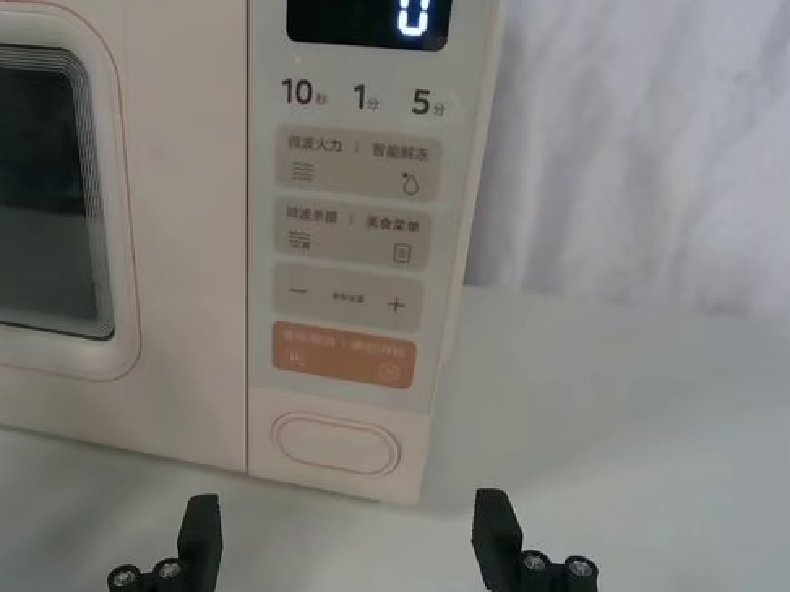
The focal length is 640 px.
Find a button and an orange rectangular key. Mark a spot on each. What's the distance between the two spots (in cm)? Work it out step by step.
Button: at (336, 445), depth ~ 28.1 cm
Orange rectangular key: at (344, 356), depth ~ 26.0 cm
Offset across the image ~ 4.1 cm
Depth offset = 28.1 - 26.0 = 2.1 cm
Straight-line distance = sqrt(offset across the image**2 + depth offset**2) = sqrt(4.1**2 + 2.1**2) = 4.6 cm
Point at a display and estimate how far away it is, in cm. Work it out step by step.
Pixel: (370, 10)
Edge pixels: (287, 0), (449, 11)
Span in the image = sqrt((449 - 287)**2 + (11 - 0)**2) = 162 px
True span ~ 5.2 cm
Distance = focal length * true span / span in the image = 640 * 5.2 / 162 = 20.5 cm
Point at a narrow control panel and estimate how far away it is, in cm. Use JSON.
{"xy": [359, 216], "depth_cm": 23.3}
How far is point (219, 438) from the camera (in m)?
0.296
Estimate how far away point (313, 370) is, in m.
0.266
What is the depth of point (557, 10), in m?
0.514
